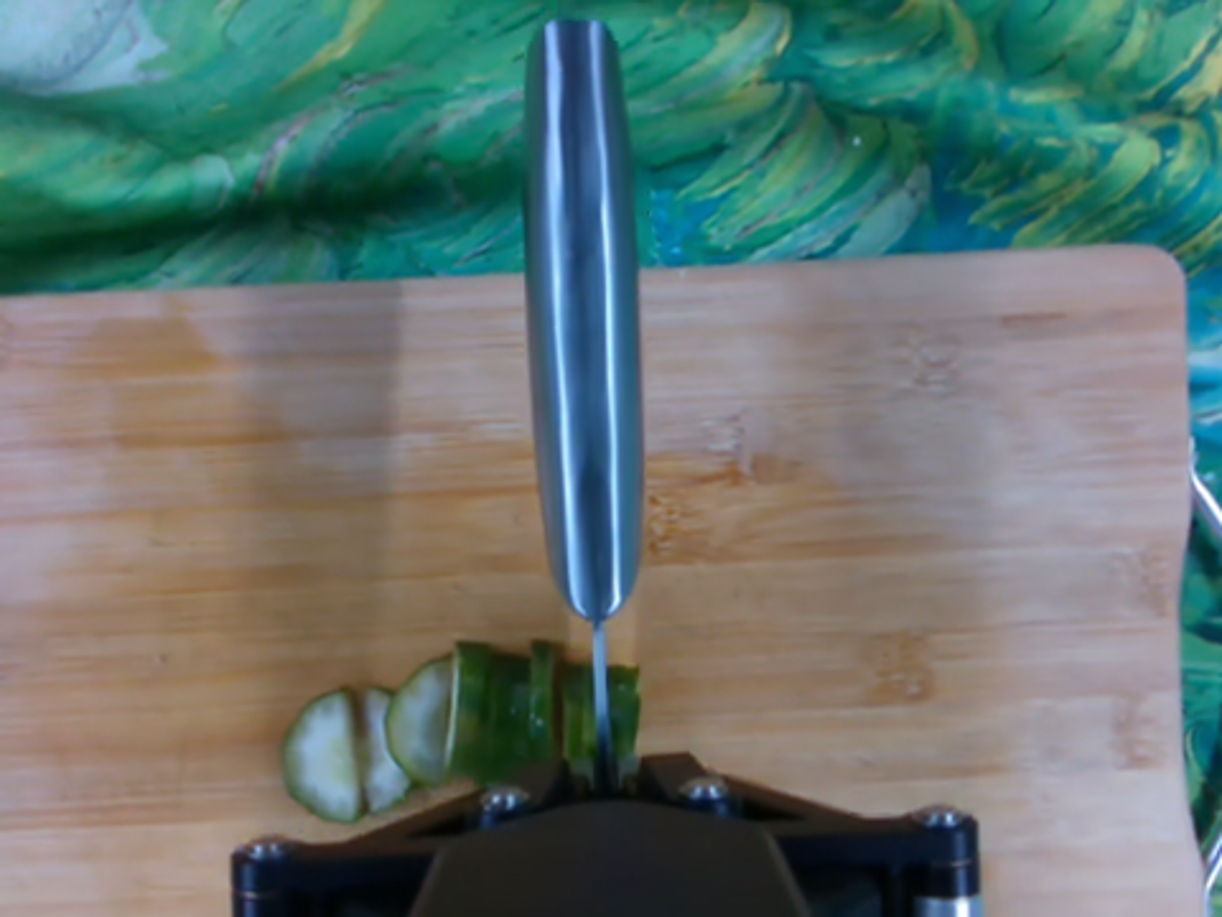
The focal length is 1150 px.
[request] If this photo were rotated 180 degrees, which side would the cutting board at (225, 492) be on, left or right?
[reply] right
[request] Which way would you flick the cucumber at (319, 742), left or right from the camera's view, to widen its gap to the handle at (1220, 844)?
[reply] left
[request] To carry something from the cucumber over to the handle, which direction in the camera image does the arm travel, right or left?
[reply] right
